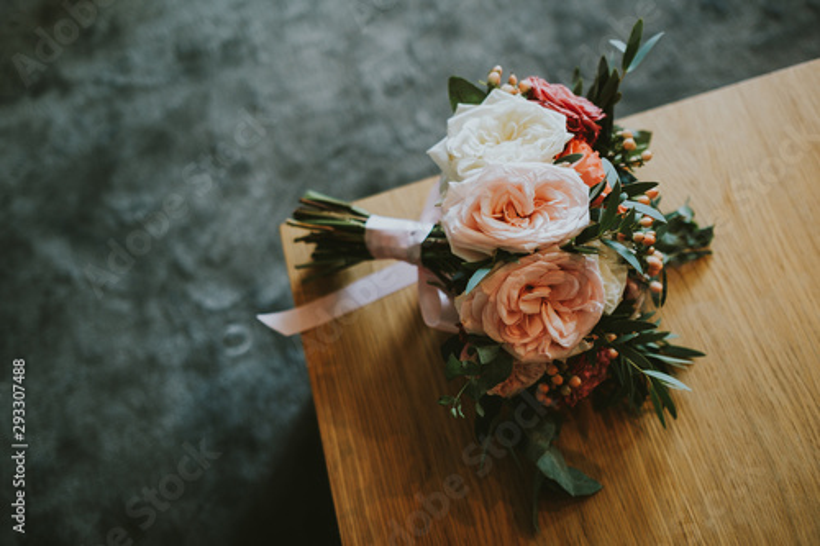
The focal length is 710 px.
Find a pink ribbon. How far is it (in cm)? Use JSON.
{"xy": [381, 279], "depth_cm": 56.3}
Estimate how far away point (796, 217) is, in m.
0.548
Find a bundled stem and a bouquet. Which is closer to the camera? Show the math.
Bundled stem: at (351, 238), depth ≈ 54.5 cm
Bouquet: at (538, 258), depth ≈ 40.1 cm
Comparison: 40.1 < 54.5
Closer to the camera: bouquet
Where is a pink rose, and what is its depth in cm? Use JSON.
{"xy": [537, 304], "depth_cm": 40.5}
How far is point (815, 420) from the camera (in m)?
0.503
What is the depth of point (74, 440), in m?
0.740
